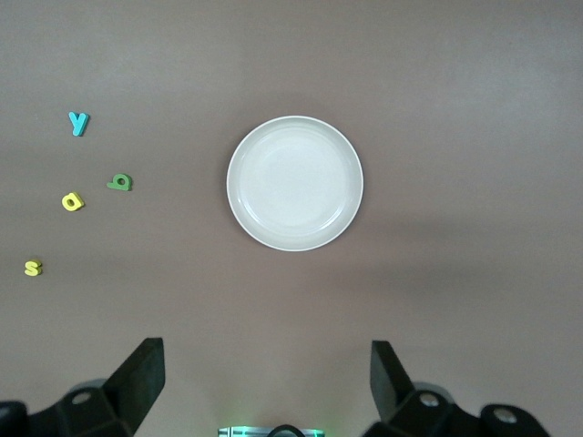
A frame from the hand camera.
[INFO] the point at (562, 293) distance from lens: 0.588 metres
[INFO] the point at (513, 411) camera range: 0.095 metres
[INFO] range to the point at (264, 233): 0.540 metres
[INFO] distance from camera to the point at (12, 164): 0.519 metres
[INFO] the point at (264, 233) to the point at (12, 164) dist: 0.389 metres
